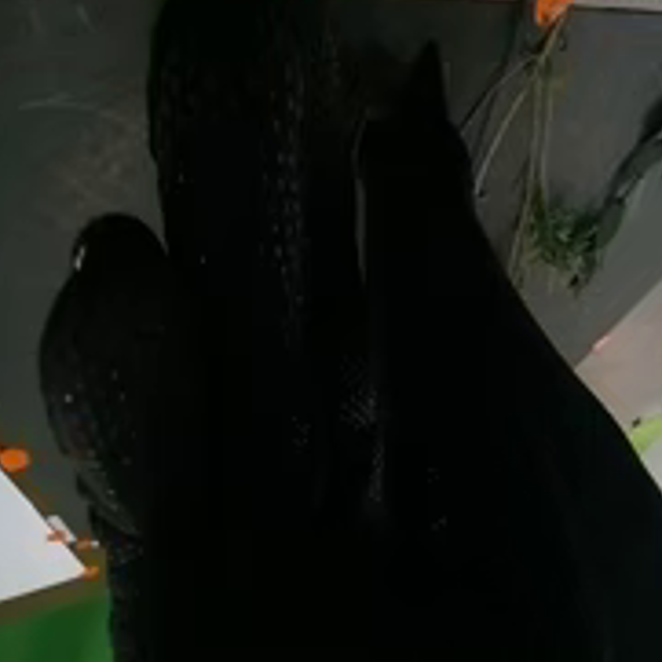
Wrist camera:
Work out how far point [426, 9] is from point [1, 159]. Give it in m. Digits only.

0.133

Hey, which is nearer the camera, point [590, 195] or point [426, 9]?

point [426, 9]

camera distance: point [594, 356] less than point [597, 265]?

no

Point [1, 404] — depth (m)? Digits only.

0.188

